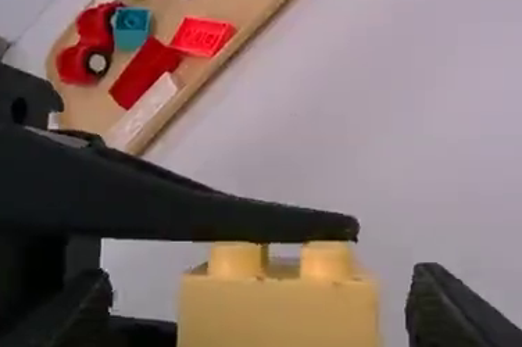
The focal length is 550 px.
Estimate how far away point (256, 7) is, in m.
0.45
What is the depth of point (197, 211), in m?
0.10
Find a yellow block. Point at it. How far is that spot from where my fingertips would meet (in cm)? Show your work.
Where the fingertips would meet: at (263, 296), depth ~ 9.5 cm
Yellow block: at (279, 342), depth ~ 8.8 cm
Ahead = object depth - fingertip depth = 8.8 - 9.5 = -0.7 cm
Right of the fingertips ~ 0.3 cm
Down from the fingertips ~ 0.5 cm
Straight-line distance = sqrt(ahead**2 + right**2 + down**2) = sqrt((-0.7)**2 + 0.3**2 + 0.5**2) = 0.9 cm
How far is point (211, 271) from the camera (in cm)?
9.5
